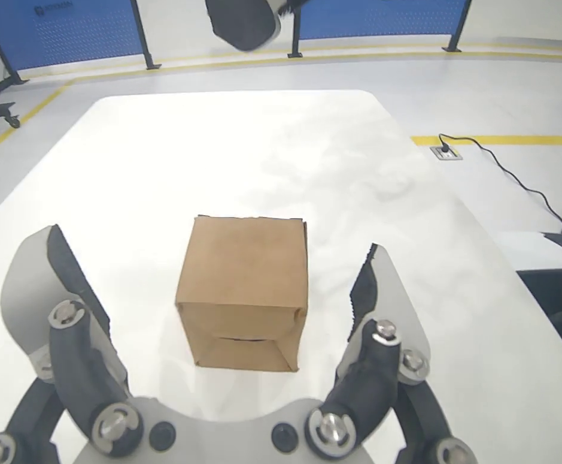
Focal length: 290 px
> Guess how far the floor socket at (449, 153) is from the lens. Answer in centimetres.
163 centimetres, roughly.
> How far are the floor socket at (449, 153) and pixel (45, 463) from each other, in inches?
Straight line: 74 inches.
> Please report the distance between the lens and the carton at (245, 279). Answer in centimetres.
17 centimetres, roughly.
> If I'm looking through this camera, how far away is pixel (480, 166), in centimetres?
Maybe 156 centimetres.
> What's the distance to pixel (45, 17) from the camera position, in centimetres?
I'd estimate 224 centimetres.
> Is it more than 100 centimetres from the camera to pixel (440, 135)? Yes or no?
Yes.
